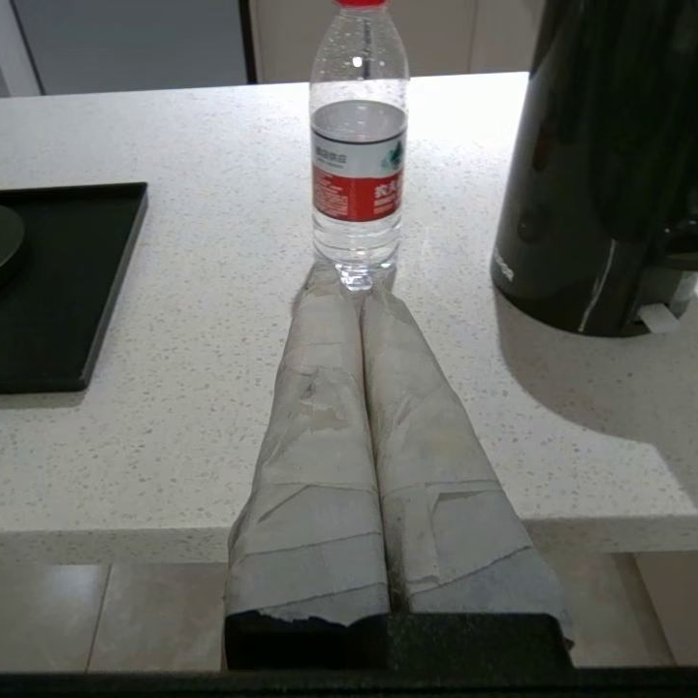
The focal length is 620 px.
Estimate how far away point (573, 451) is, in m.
0.347
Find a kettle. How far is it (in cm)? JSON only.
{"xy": [694, 95], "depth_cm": 29.3}
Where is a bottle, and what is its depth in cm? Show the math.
Pixel: (359, 80)
Endpoints: (313, 141), (405, 145)
Apparent span = √((405 − 313)² + (145 − 141)²) = 92 px
Actual span ≈ 5.7 cm
Depth = focal length × actual span / apparent span = 620 × 5.7 / 92 = 38.4 cm
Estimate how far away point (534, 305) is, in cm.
41.3
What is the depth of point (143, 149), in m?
0.619
